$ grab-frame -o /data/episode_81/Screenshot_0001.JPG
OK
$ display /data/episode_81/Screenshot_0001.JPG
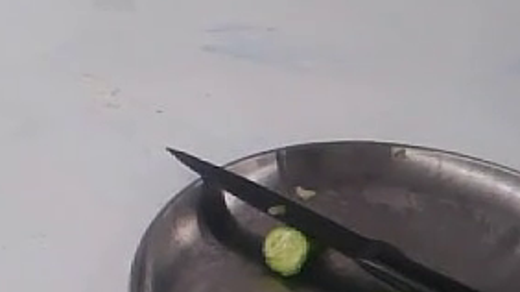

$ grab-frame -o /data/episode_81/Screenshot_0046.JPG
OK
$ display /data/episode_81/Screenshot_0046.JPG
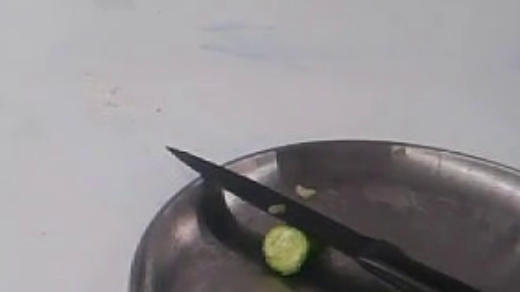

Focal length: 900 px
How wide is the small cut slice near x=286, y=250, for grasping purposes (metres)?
About 0.020 meters, judging by the image.
